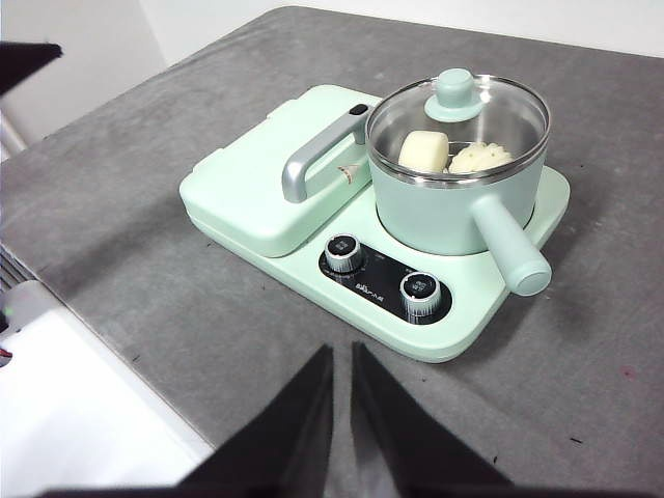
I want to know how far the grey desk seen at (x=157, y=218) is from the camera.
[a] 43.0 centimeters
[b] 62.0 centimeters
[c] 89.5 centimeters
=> b
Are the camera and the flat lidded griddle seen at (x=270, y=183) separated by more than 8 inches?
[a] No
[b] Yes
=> b
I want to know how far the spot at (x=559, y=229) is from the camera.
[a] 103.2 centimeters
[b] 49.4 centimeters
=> b
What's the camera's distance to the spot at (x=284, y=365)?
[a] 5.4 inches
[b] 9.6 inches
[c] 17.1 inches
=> c
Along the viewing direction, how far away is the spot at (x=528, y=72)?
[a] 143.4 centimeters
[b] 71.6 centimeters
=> b
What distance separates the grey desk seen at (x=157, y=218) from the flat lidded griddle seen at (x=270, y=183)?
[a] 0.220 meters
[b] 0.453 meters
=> a
